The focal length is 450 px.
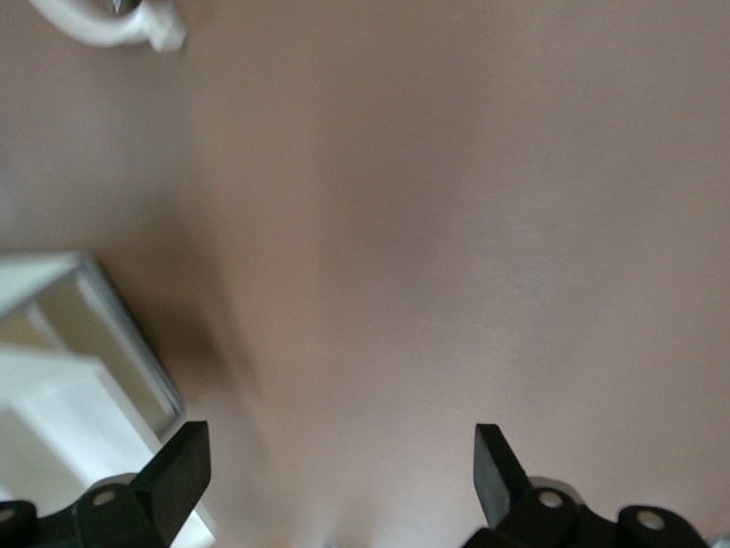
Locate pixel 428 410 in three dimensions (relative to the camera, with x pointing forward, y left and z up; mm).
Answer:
(470, -66, -144)

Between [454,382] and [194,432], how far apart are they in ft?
1.079

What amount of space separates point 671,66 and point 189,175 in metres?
0.376

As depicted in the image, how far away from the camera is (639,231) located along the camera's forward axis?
29.2cm

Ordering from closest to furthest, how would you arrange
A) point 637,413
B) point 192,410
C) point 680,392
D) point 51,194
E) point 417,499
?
point 680,392 → point 637,413 → point 51,194 → point 417,499 → point 192,410

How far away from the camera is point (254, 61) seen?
1.095 ft

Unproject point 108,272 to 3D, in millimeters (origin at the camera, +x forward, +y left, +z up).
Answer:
(563, 322, 1)

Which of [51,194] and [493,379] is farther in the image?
[51,194]

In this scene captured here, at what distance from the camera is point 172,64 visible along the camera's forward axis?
1.188ft

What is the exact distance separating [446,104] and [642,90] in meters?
0.113

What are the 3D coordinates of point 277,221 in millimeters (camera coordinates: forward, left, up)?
(409, 79, 47)

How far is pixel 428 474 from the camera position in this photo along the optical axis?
534 millimetres

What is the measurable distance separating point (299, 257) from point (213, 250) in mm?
104

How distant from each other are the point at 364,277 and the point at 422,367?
0.363ft

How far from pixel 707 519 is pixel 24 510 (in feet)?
1.717

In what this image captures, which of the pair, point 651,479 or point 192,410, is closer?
point 651,479

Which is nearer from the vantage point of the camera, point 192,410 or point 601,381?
point 601,381

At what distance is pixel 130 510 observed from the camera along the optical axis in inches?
4.12

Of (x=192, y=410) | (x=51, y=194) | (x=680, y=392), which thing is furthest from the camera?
(x=192, y=410)

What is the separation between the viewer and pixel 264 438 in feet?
2.103

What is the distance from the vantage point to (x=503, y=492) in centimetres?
11.4

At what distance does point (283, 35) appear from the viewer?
31.4cm

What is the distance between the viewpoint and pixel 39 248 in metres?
0.596
